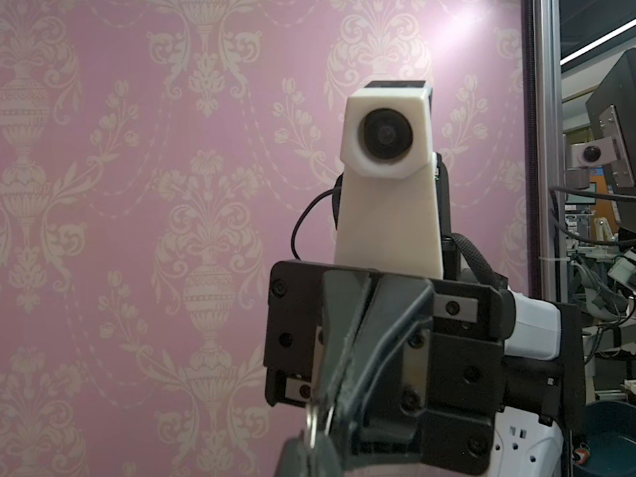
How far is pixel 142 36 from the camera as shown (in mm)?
661

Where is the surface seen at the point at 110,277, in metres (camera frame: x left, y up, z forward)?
(0.323, -0.056, 0.679)

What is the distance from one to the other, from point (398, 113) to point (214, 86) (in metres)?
0.567

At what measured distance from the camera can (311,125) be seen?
688 millimetres

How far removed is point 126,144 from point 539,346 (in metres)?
0.610

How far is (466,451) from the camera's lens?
17.6 centimetres

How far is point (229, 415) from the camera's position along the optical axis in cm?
70.5

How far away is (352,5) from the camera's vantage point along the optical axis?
679 millimetres

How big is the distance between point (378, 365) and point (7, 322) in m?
0.732

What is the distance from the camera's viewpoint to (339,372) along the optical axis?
126 mm

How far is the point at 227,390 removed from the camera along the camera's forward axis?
70.3 cm

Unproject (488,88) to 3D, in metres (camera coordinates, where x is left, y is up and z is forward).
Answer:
(-0.274, 0.228, 0.702)

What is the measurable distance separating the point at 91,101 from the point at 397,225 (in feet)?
2.082

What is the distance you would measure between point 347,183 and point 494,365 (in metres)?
0.092

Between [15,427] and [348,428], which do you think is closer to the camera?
[348,428]

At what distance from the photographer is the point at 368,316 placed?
0.152 meters

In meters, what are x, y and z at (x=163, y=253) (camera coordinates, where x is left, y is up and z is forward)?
(0.241, -0.021, 0.683)

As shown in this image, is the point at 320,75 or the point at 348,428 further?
the point at 320,75

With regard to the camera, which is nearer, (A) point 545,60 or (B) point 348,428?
(B) point 348,428

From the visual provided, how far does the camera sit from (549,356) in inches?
17.98

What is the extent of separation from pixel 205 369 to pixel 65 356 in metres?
0.214
